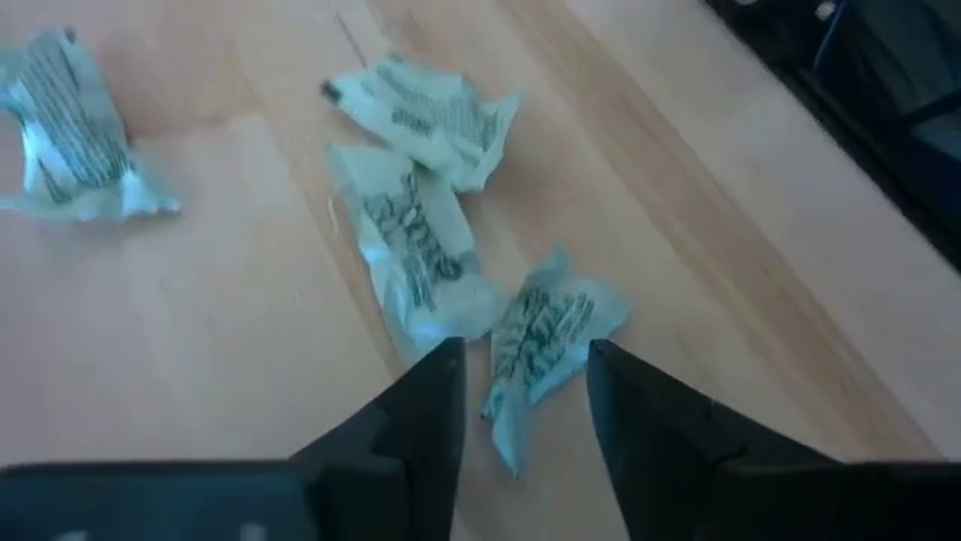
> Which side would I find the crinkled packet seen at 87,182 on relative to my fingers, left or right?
Easy: left.
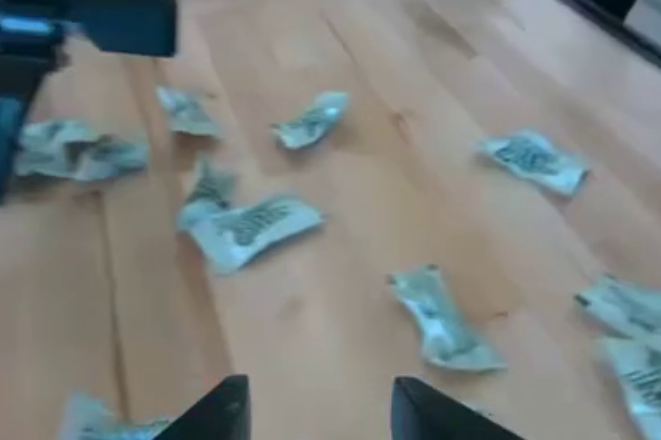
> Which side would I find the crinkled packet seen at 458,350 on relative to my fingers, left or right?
Easy: right.
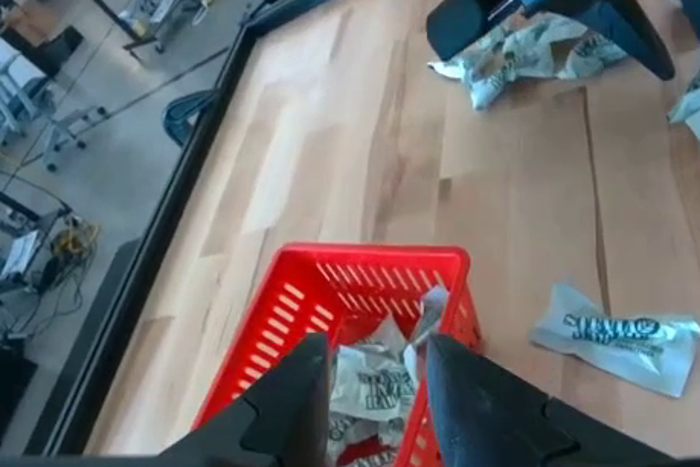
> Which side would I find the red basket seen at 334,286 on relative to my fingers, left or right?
Easy: left.
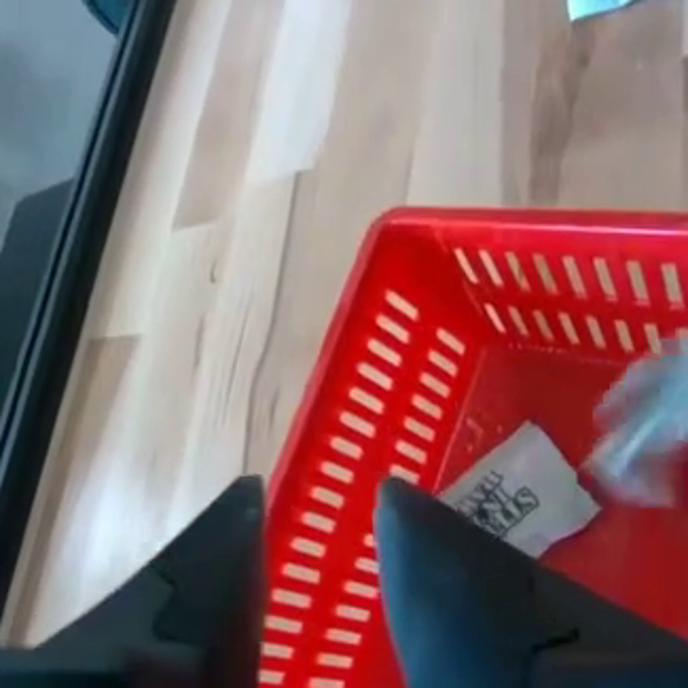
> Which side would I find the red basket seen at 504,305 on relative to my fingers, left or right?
Easy: right.
